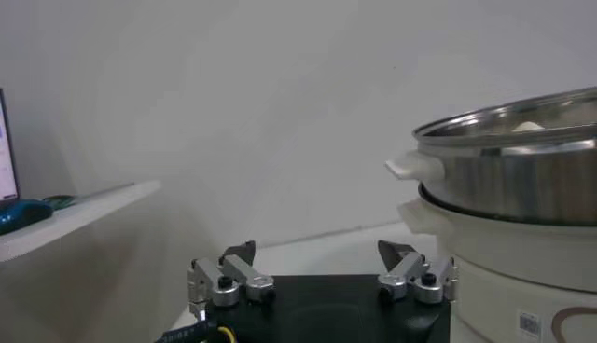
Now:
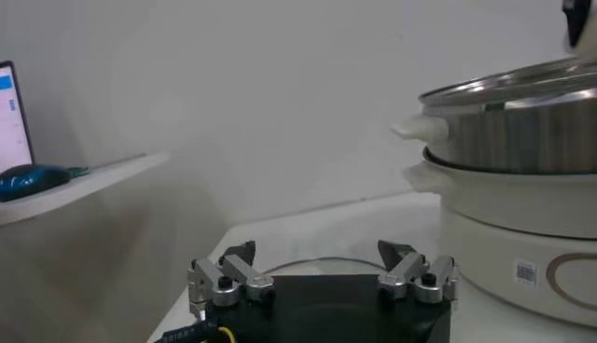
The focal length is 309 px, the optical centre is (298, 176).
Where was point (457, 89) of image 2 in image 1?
[451, 121]
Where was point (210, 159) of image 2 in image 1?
[202, 187]
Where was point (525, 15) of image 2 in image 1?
[514, 47]
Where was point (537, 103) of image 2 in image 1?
[535, 152]
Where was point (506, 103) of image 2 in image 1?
[503, 149]
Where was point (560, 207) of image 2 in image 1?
[562, 258]
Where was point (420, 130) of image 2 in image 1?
[415, 169]
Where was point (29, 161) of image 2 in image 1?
[13, 191]
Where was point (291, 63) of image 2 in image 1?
[284, 92]
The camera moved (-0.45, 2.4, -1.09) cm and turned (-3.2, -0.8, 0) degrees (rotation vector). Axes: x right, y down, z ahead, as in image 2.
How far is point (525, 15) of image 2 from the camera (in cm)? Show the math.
In image 1: (514, 47)
Lens distortion: small
With the camera's turn undone = (514, 47) rotated by (3.2, 0.8, 0) degrees = (526, 25)
Parallax in y = 25 - 15 = 10 px
Pixels from centre = 25 - 176 = -151 px
Depth = (focal length * move down - pixels from centre * move ahead) / parallax = (309 * 2.4 - (-151) * (-1.09)) / 10 = (741.6 - 164.59) / 10 = 577.01 / 10 = 57.7 cm
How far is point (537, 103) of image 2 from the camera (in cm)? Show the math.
In image 1: (535, 152)
Lens distortion: small
With the camera's turn undone = (535, 152) rotated by (3.2, 0.8, 0) degrees = (543, 134)
Parallax in y = 134 - 103 = 31 px
Pixels from centre = 134 - 176 = -42 px
Depth = (focal length * move down - pixels from centre * move ahead) / parallax = (309 * 2.4 - (-42) * (-1.09)) / 31 = (741.6 - 45.78) / 31 = 695.82 / 31 = 22.4 cm
